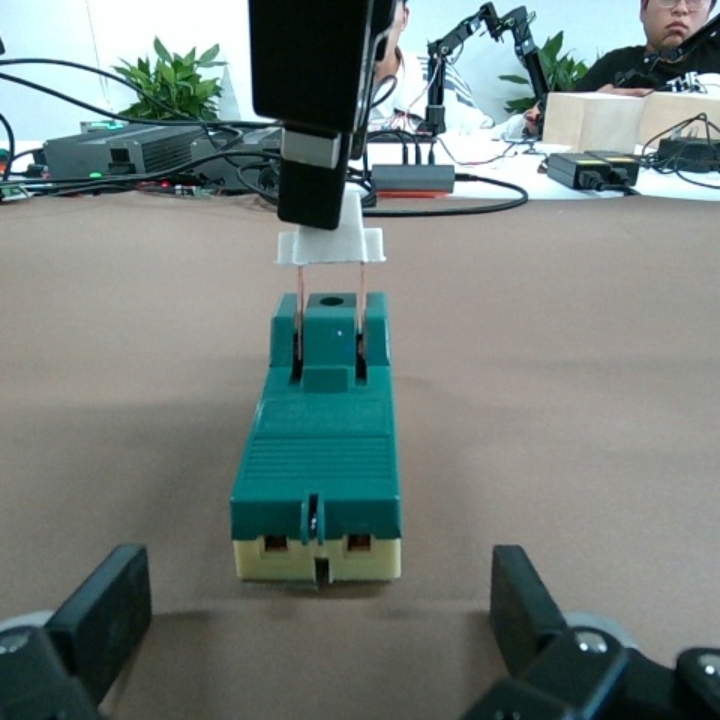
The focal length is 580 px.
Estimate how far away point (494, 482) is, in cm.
19.3
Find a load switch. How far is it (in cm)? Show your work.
Location: (317, 465)
Edges: (248, 438), (396, 438)
Apparent size = 396 - 248 = 148 px
Physical size ~ 4.2 cm
Depth = focal length * physical size / apparent size = 580 * 4.2 / 148 = 16.5 cm
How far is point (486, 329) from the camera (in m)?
0.308
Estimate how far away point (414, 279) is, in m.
0.381
